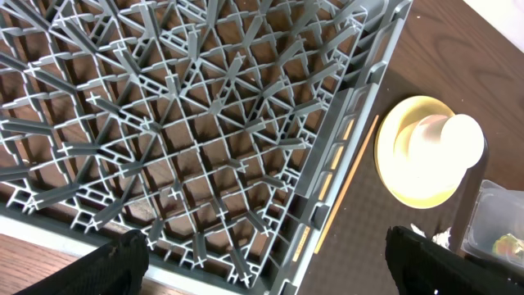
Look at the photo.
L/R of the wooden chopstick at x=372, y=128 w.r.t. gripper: Right.
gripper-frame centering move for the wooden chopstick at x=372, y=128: 6.9 inches right, then 3.5 inches down.
